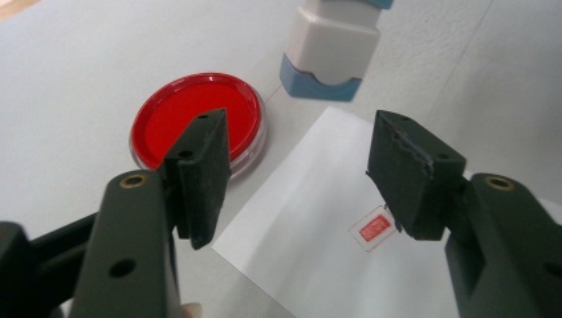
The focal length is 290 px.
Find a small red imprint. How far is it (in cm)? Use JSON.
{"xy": [379, 224], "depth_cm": 13.8}
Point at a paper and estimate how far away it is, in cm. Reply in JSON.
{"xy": [288, 241], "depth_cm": 13.7}
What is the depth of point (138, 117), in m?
0.169
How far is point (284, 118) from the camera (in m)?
0.180
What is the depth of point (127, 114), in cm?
19.5
